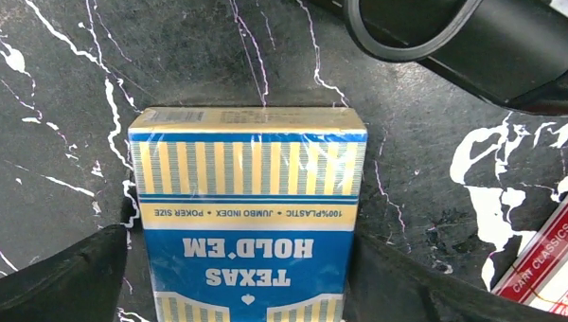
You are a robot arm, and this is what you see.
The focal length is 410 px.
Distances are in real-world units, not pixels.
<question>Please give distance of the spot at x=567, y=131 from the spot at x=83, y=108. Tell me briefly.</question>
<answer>Somewhere around 6.1 inches.</answer>
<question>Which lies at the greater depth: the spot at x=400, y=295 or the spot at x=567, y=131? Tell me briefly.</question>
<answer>The spot at x=567, y=131 lies farther out.</answer>
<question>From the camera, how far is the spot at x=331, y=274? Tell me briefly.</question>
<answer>It's roughly 5.2 inches from the lens.</answer>
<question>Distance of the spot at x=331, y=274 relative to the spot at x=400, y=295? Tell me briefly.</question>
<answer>roughly 1.4 inches</answer>
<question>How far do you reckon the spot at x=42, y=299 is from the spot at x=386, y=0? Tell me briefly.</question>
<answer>Straight line: 4.0 inches.</answer>
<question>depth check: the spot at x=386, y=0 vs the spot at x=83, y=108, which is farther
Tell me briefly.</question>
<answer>The spot at x=83, y=108, it's more distant.</answer>
